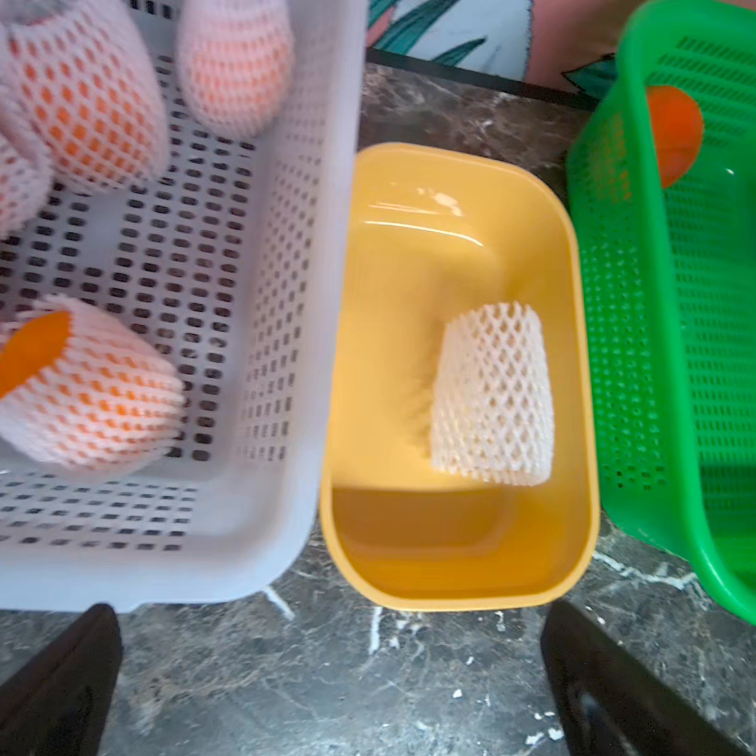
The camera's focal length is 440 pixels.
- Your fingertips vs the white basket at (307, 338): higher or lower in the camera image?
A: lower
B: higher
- A
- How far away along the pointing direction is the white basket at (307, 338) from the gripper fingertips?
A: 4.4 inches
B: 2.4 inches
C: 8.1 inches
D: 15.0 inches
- A
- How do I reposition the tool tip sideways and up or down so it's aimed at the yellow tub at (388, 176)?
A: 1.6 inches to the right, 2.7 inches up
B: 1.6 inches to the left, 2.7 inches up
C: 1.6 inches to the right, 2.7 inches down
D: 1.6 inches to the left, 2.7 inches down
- A
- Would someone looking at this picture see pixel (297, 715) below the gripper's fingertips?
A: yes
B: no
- A
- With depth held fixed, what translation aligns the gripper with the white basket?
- 0.3 inches to the left, 0.7 inches up
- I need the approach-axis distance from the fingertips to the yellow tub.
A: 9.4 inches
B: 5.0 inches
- A
